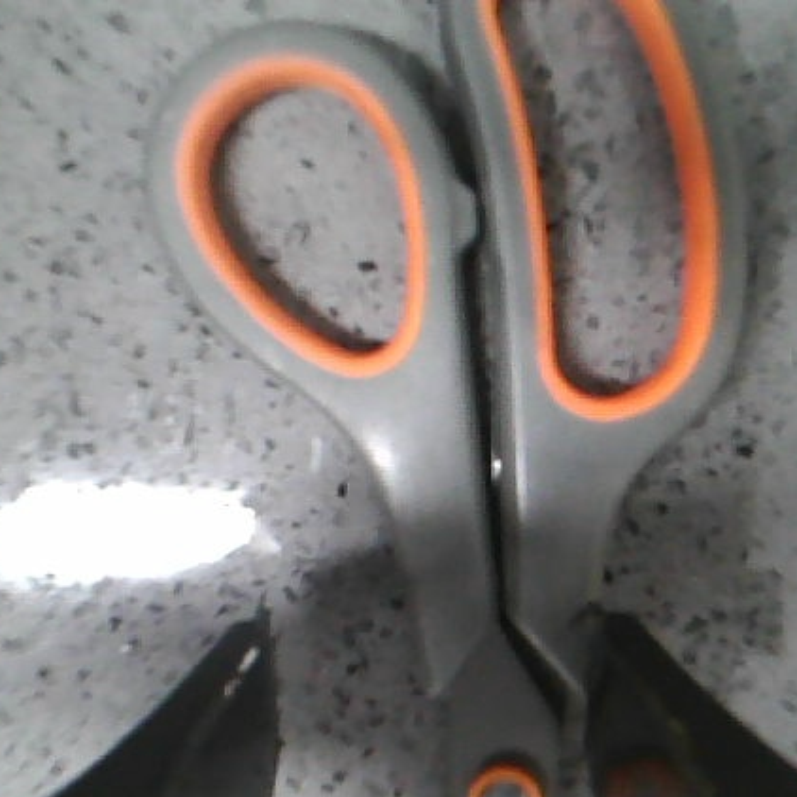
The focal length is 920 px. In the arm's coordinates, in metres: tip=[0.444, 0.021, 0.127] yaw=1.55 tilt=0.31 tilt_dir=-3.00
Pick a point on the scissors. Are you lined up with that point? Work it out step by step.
Scissors: pixel (473, 435)
Going straight down, the gripper lands at: (441, 649)
Error right in the picture ≈ 0.004 m
Error up in the picture ≈ 0.030 m
Picture right, in the arm's axes = (cos(yaw), sin(yaw)) = (cos(1.55), sin(1.55)) = (0.021, 1.000)
Picture up, in the arm's axes = (-sin(yaw), cos(yaw)) = (-1.000, 0.021)
Move = error right * picture right + error up * picture up = 0.004 * (0.021, 1.000) + 0.030 * (-1.000, 0.021) = (-0.030, 0.005) m
New position = tip + move = (0.444, 0.021) + (-0.030, 0.005) = (0.414, 0.026) m
Distance to move = sqrt((-0.030)^2 + 0.005^2) = 0.030 m
Lined up (within 0.02 m)? 0.030 >= 0.02, so no
